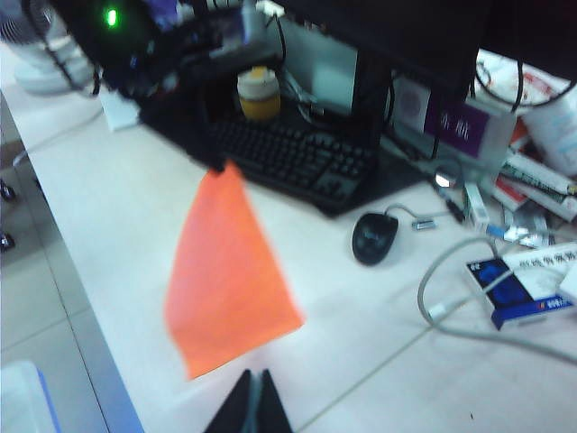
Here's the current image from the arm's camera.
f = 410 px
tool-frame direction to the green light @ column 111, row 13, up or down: up
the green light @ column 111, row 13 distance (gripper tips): 28.2 cm
